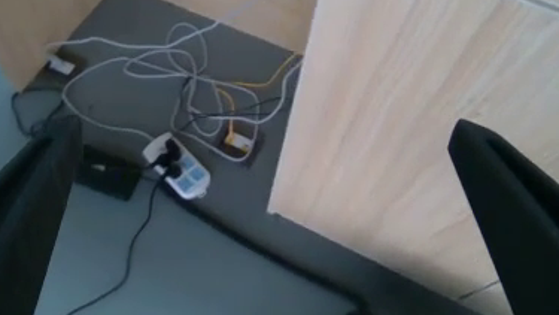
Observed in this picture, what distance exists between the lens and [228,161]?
1.271 meters

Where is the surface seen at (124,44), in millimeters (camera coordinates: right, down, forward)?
(-446, -323, 1375)

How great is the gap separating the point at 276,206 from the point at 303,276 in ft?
0.597

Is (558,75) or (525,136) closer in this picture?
(558,75)

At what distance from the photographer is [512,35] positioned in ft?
1.795

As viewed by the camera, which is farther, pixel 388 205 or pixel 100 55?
pixel 100 55

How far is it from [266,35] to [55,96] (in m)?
0.605

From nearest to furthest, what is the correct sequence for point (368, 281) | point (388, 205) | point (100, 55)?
point (388, 205), point (368, 281), point (100, 55)

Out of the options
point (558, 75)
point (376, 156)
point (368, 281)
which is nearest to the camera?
point (558, 75)

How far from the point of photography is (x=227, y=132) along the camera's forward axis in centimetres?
129.0

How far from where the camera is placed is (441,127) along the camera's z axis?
0.706m

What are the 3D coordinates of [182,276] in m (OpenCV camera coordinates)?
(-0.228, 0.278, 1.135)

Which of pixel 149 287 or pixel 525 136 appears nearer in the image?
pixel 525 136

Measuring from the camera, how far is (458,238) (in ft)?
3.060

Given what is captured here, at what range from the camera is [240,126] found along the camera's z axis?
130.1 centimetres

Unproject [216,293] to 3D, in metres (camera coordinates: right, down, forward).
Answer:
(-0.147, 0.312, 1.129)

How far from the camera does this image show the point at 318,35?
0.648m

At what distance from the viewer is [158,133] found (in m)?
1.268

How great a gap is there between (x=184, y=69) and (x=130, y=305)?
0.642 m

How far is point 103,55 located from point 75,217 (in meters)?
0.473

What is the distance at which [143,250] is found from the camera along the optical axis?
1148 mm

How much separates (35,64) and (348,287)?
3.269 ft

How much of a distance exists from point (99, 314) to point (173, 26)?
817 mm
